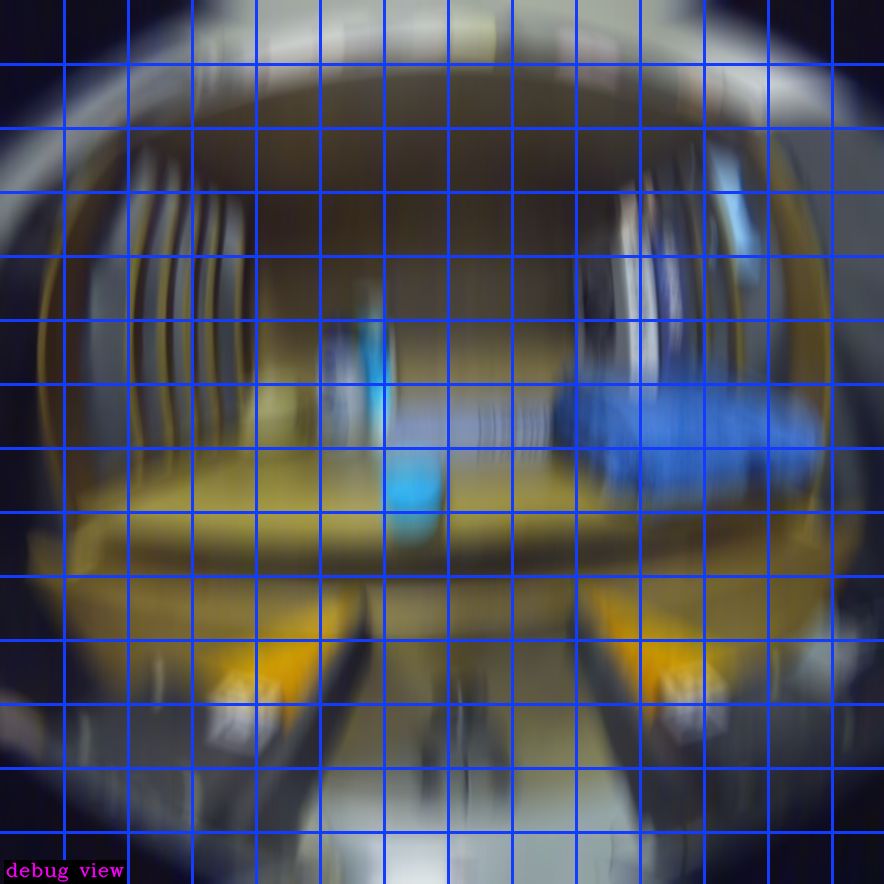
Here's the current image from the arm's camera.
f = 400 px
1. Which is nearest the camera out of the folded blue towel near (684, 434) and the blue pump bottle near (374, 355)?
The folded blue towel
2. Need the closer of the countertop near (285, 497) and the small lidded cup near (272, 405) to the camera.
The countertop
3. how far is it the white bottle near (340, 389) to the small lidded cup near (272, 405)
8.8 centimeters
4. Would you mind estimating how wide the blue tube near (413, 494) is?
3.2 centimeters
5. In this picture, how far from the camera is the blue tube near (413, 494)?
19.9 centimeters
